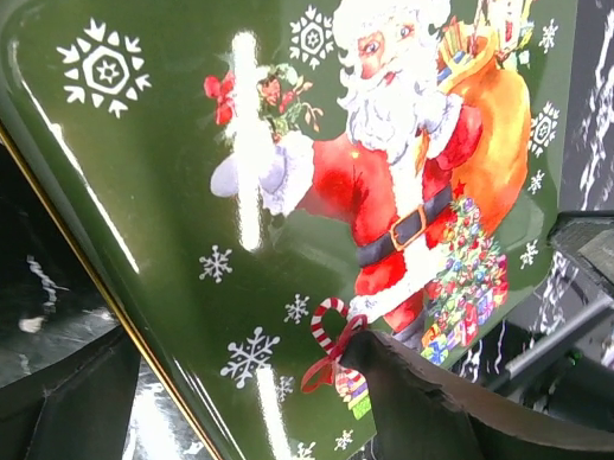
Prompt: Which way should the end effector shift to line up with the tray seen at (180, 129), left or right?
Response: Left

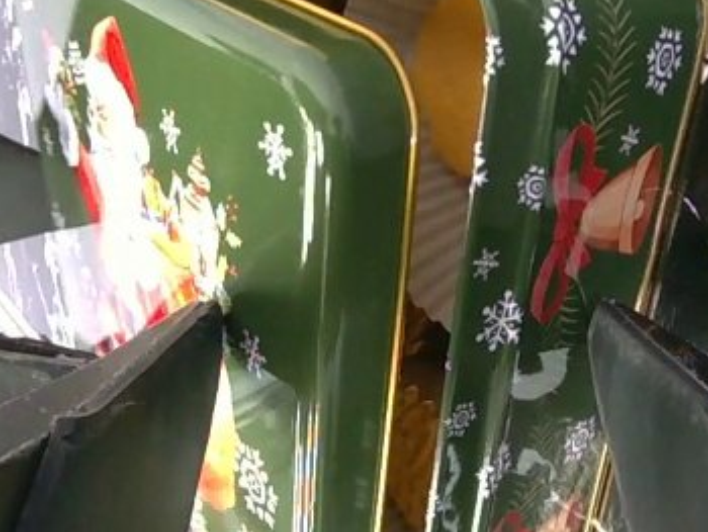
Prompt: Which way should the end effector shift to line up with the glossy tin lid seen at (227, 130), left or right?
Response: Left

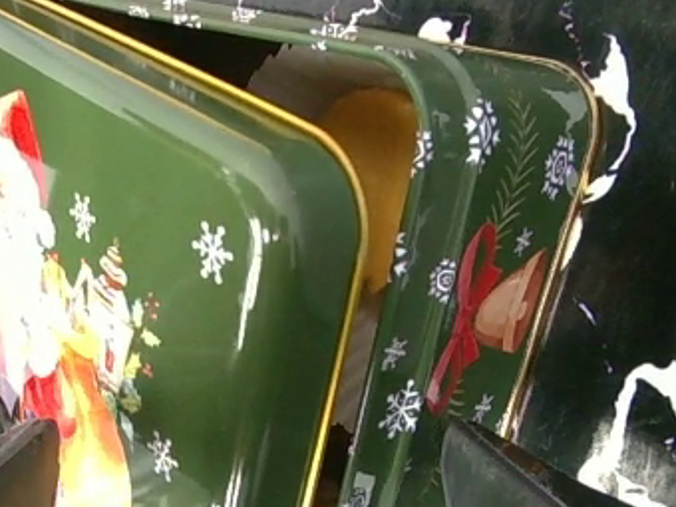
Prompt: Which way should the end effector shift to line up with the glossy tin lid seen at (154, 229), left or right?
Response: Left

